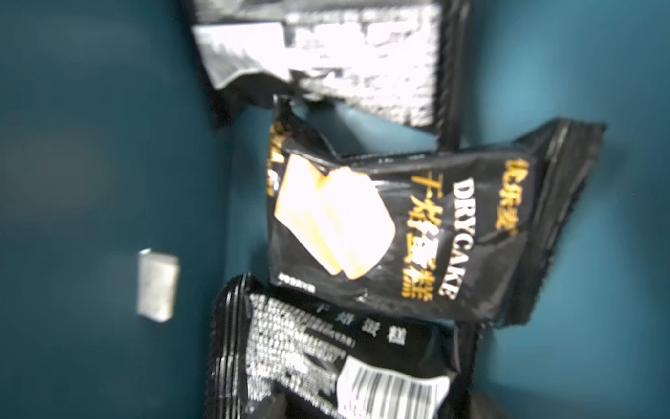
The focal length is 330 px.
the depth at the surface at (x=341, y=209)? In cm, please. 8.5
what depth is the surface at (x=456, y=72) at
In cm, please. 7.2
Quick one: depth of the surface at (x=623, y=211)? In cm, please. 8.2
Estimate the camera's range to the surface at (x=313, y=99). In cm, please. 9.7
